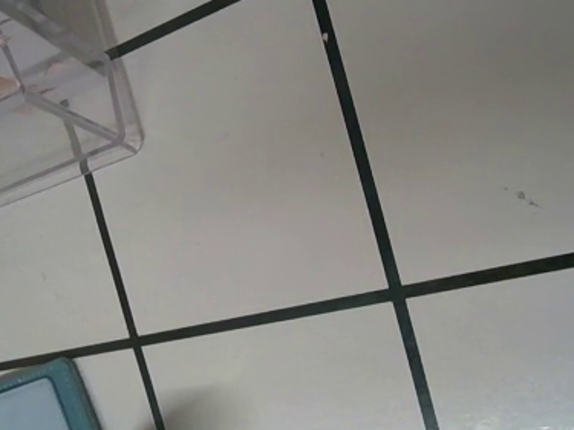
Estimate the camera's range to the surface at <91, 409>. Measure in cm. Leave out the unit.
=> 23.0
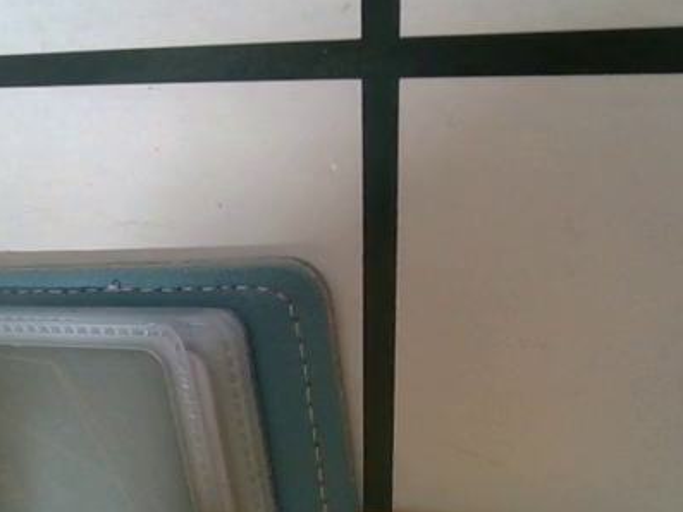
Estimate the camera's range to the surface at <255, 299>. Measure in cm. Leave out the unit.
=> 8.2
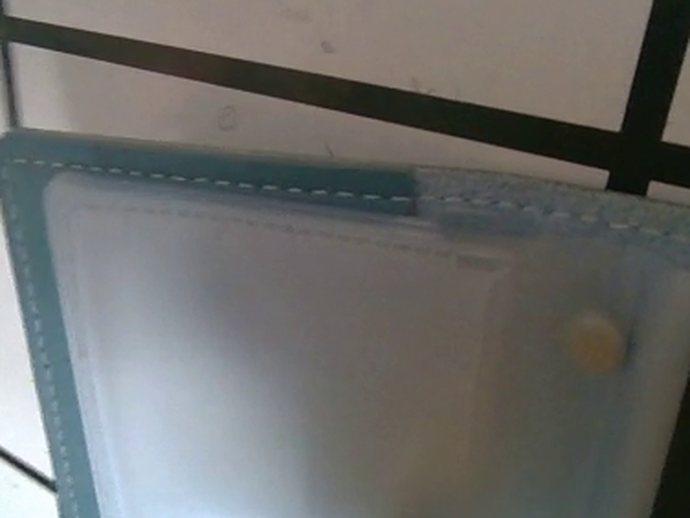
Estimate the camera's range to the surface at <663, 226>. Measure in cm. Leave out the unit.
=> 7.1
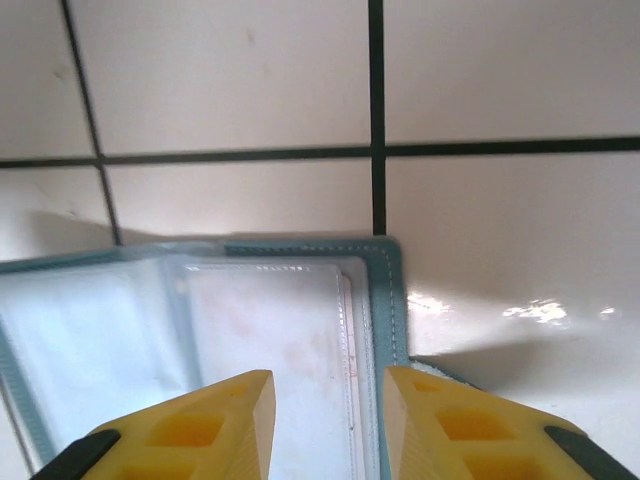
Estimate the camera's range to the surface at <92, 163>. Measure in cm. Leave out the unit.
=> 14.2
